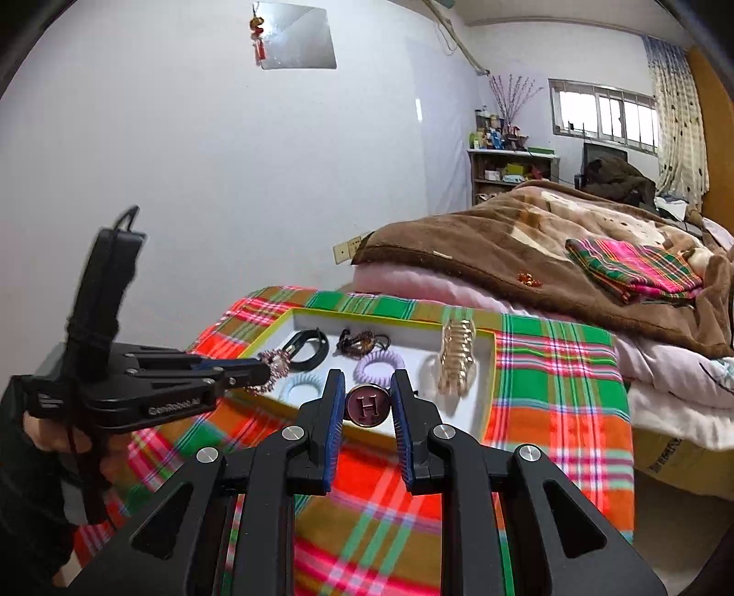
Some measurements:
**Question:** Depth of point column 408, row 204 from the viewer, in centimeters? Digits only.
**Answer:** 160.3

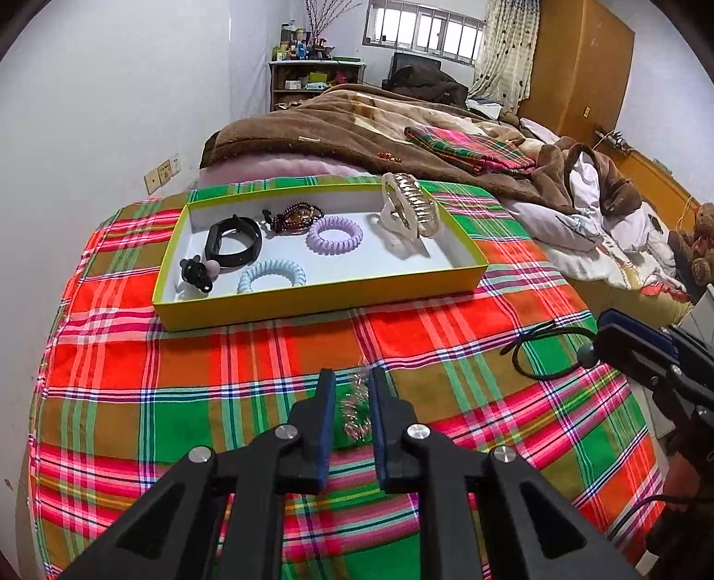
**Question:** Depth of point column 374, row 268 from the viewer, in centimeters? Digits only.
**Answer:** 25.8

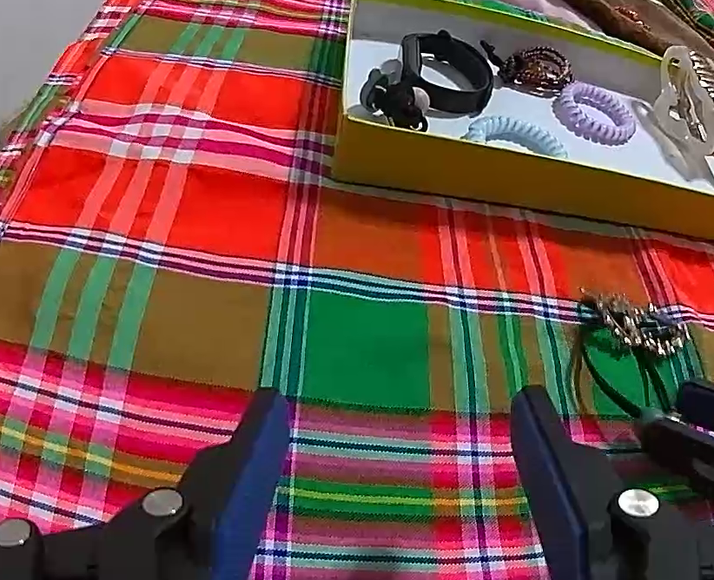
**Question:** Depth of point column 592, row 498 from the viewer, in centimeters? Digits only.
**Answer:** 7.7

